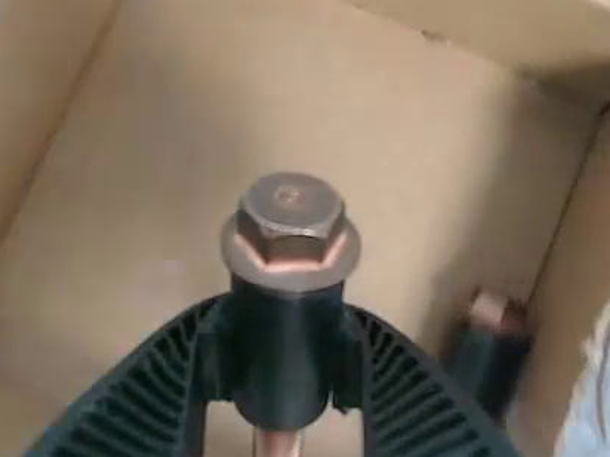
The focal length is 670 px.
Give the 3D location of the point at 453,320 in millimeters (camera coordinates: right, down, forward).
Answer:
(44, 27, 196)

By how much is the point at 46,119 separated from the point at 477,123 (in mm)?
132

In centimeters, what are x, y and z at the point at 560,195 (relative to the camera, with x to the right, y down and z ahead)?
(7.7, -1.0, 20.0)

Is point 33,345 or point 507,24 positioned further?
point 33,345

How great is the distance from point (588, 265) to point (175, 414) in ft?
0.387

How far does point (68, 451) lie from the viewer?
0.286ft

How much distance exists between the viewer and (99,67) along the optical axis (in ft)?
0.699

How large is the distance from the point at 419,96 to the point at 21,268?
0.132m

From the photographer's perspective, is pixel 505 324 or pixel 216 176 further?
pixel 216 176

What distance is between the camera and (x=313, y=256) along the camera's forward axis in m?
0.104

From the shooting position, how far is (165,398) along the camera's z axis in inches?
3.85

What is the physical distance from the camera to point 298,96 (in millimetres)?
208

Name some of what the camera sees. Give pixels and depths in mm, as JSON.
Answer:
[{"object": "black cylindrical sleeve", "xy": [282, 355], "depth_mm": 112}]

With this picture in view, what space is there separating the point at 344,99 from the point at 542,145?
0.062m

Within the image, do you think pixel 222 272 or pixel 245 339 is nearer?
pixel 245 339

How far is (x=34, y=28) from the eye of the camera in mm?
182

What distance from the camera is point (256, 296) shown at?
106 mm

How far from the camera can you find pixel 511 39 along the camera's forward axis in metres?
0.185
